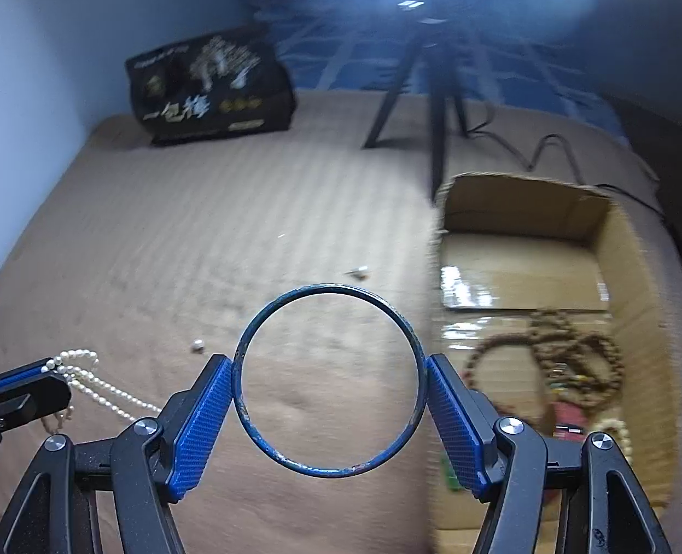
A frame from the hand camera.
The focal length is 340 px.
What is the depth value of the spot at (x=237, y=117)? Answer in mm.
384 mm.
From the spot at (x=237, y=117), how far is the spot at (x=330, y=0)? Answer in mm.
706 mm.
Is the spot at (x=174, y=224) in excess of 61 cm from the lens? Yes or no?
No.
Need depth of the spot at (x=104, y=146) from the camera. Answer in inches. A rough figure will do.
19 in.
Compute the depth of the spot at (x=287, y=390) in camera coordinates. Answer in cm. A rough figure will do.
23 cm.
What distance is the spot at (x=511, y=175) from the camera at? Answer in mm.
228 mm.
